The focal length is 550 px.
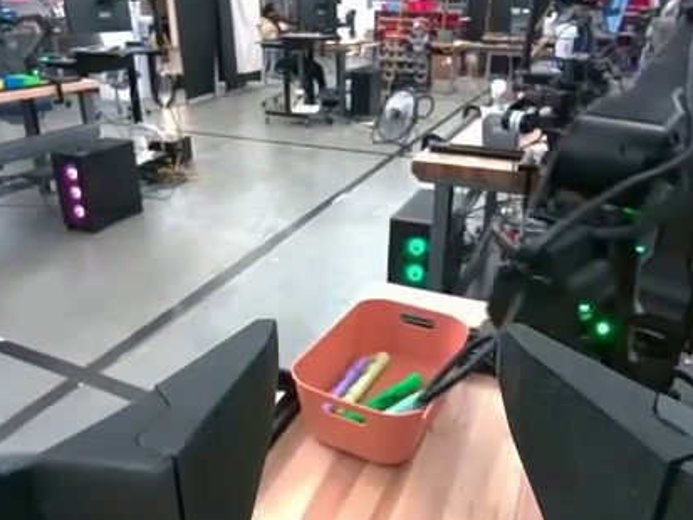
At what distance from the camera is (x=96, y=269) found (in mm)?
3045

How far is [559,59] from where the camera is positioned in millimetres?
1831

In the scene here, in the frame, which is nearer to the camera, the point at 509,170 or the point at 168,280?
the point at 509,170

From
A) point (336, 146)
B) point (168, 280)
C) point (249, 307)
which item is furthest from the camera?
point (336, 146)

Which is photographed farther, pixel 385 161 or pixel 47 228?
pixel 385 161

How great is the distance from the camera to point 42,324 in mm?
2490

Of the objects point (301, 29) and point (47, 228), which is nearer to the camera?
point (47, 228)

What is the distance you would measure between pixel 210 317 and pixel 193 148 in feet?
10.970

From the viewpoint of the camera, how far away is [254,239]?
3435 mm

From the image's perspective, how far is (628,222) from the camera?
355 millimetres

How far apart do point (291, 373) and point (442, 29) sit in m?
5.971

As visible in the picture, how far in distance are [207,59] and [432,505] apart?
600.0cm

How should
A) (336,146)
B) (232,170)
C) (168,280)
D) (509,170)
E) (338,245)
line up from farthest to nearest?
1. (336,146)
2. (232,170)
3. (338,245)
4. (168,280)
5. (509,170)

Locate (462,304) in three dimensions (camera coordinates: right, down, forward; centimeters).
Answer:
(18.0, 6.9, 84.7)

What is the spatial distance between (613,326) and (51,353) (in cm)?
240.2

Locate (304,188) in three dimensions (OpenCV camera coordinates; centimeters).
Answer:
(-33.7, -57.4, 438.0)

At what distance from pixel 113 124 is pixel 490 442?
186.48 inches

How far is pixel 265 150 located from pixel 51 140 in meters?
2.248

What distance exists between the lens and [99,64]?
425.0cm

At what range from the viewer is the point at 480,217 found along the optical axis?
239.2 centimetres

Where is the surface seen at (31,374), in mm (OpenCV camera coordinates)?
(-1243, 453, 2134)

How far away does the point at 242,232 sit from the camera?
3.554m

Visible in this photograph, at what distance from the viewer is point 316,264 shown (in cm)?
311.3
